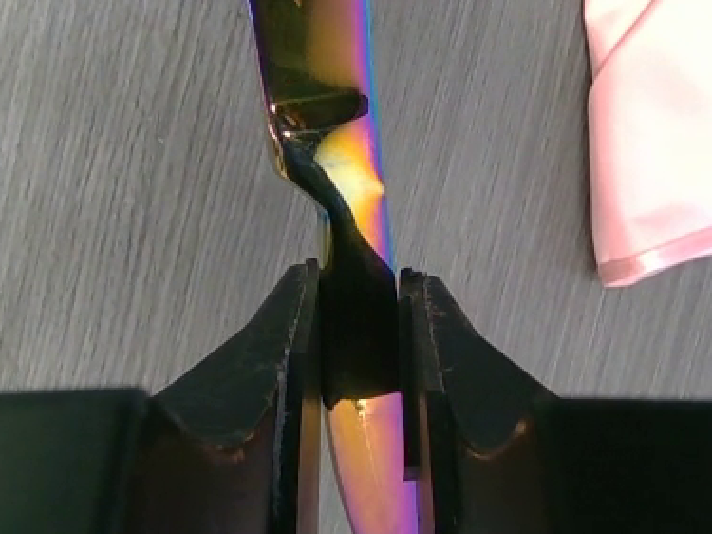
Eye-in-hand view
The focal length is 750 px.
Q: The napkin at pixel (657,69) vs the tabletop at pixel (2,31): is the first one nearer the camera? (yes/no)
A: No
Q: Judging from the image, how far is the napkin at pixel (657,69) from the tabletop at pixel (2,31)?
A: 24.7cm
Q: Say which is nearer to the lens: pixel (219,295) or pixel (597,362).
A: Pixel (219,295)
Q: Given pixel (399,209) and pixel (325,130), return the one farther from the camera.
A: Pixel (399,209)
